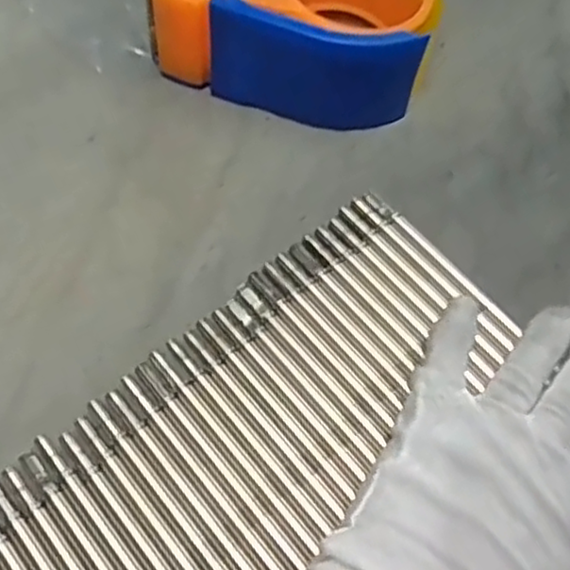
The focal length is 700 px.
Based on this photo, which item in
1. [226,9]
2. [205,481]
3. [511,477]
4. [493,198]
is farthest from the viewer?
[493,198]

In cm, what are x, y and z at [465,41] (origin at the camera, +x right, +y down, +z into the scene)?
(10.3, -13.9, 39.6)

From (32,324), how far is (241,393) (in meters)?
0.097

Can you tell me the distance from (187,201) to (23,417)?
12.2 centimetres

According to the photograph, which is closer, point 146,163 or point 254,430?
point 254,430

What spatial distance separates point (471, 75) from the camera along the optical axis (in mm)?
387

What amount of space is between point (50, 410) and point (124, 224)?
93 millimetres

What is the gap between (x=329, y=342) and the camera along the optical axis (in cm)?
30.7

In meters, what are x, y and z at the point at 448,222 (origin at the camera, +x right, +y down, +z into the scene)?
(0.080, -0.031, 0.342)

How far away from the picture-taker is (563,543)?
24.5cm

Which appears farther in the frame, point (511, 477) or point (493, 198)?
point (493, 198)

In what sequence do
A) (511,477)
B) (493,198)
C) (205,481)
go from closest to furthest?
1. (511,477)
2. (205,481)
3. (493,198)

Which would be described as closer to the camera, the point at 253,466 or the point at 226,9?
the point at 253,466

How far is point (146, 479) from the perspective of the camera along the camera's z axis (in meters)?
0.279

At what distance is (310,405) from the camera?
0.965ft

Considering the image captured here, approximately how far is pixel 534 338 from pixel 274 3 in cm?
19.2

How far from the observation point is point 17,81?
36.9 centimetres

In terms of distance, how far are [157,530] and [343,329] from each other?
11.1 cm

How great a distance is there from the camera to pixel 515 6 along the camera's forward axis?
1.354ft

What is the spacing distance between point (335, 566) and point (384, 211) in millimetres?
168

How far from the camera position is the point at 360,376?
30.0 centimetres

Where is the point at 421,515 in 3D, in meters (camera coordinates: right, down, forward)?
(0.046, 0.078, 0.241)

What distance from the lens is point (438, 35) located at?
39.8cm
